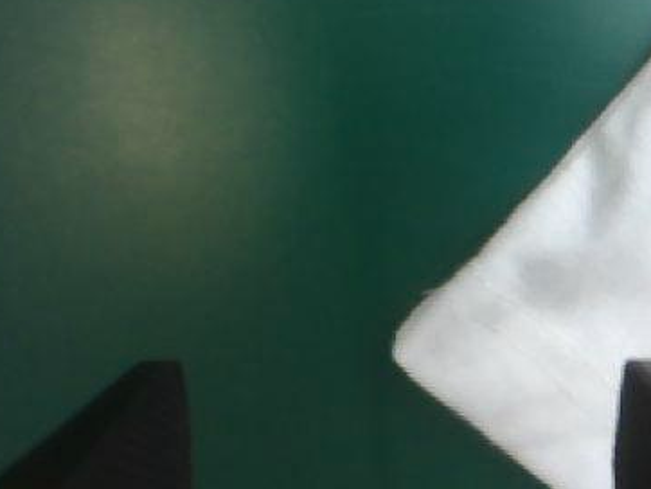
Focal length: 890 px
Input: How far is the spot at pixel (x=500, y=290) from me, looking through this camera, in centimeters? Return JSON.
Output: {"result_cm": 16.4}
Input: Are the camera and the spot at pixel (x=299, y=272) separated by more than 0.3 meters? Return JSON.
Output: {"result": false}
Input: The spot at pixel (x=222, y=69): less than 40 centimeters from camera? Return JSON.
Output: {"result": true}
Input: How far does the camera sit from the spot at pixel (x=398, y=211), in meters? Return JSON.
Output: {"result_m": 0.162}
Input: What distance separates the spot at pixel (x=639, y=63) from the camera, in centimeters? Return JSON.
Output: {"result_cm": 14.4}
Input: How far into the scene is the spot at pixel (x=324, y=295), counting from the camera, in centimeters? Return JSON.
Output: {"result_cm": 17.1}
